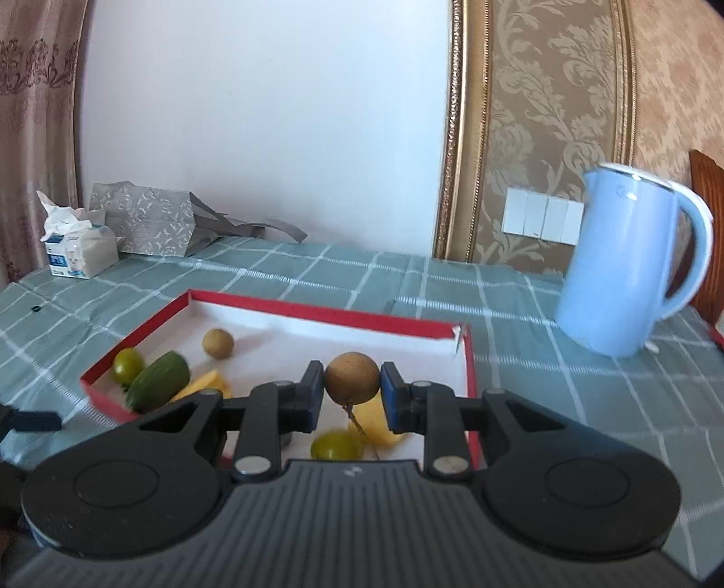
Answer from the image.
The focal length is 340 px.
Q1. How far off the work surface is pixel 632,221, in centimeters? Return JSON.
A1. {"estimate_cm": 16.7}

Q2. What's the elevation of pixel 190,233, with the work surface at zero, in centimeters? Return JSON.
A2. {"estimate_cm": 4.6}

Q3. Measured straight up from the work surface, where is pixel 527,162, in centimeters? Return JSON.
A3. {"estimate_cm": 19.8}

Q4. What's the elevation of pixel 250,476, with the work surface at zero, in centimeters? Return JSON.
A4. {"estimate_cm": 15.3}

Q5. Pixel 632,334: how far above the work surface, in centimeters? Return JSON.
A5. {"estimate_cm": 3.3}

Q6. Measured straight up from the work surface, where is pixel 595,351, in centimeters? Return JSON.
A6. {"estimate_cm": 0.0}

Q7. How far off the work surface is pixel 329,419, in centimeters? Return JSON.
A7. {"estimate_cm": 0.0}

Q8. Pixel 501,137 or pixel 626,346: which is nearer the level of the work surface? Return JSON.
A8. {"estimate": "pixel 626,346"}

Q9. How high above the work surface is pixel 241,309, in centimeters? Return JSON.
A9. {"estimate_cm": 2.1}

